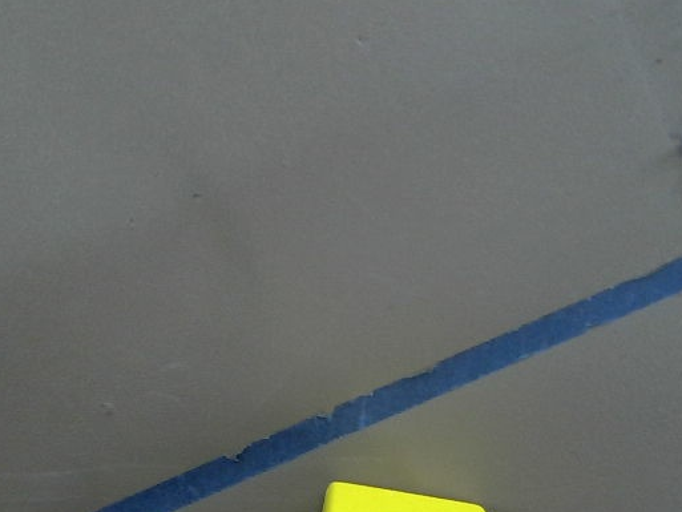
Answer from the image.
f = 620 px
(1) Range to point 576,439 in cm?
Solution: around 18.6 centimetres
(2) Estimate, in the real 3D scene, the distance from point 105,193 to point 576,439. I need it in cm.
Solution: around 16.2 centimetres
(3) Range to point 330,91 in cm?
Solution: around 18.8 centimetres
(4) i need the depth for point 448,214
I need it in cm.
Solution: around 18.7 centimetres
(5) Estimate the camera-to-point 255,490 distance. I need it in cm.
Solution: around 19.0 centimetres
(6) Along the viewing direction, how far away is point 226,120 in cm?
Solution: around 18.9 centimetres
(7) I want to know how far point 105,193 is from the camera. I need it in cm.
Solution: around 19.0 centimetres
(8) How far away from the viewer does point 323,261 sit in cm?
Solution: around 18.8 centimetres
